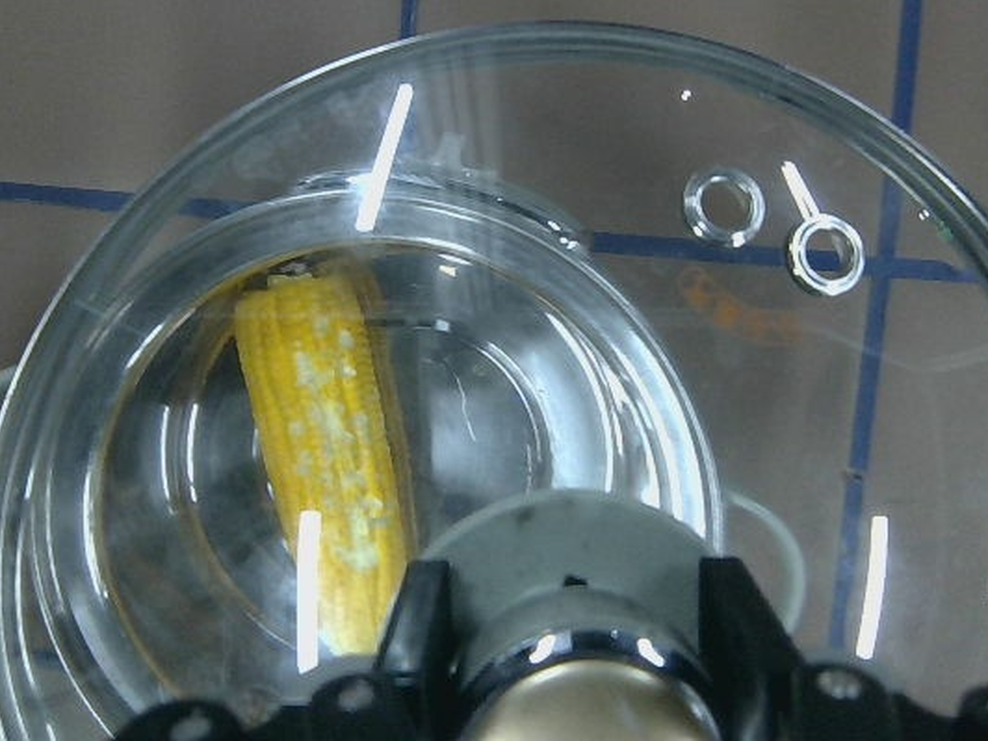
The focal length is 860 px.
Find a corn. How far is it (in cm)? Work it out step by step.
Position in the image: (305, 350)
Opposite edges: (268, 476), (388, 448)
Size in the image = sqrt((388 - 268)**2 + (476 - 448)**2) = 123 px
True size ~ 4.3 cm
Depth = focal length * true size / size in the image = 860 * 4.3 / 123 = 30.1 cm
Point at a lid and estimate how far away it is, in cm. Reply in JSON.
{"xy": [647, 268], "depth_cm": 43.0}
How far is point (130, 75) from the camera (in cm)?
41.8
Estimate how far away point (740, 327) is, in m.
0.43
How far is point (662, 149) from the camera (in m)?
0.42
